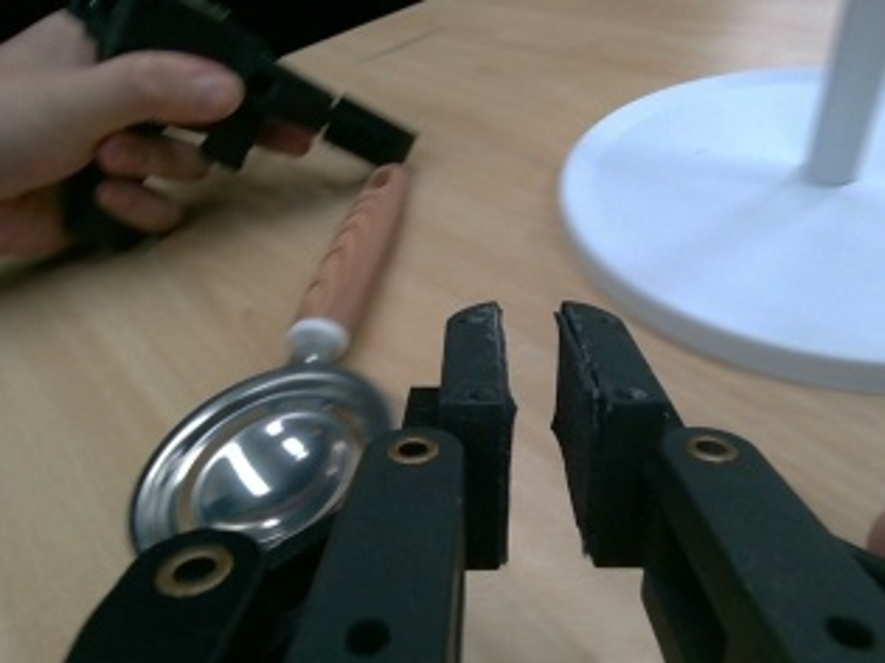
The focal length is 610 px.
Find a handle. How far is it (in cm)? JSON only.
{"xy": [335, 296], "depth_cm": 20.7}
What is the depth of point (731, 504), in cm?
6.2
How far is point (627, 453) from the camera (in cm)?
7.7
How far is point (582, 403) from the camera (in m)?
0.082
